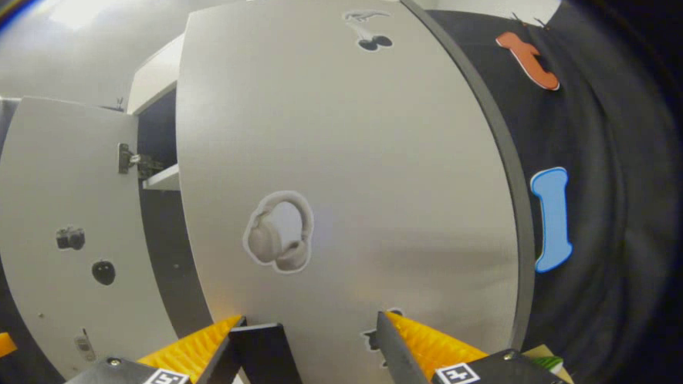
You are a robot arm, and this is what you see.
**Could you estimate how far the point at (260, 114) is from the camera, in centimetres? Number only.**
16.5

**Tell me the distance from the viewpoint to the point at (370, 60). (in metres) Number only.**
0.181

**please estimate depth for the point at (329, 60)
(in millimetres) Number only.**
179

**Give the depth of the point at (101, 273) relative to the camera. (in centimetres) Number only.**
19.1

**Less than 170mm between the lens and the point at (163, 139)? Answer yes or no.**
no

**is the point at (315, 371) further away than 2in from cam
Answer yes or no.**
yes

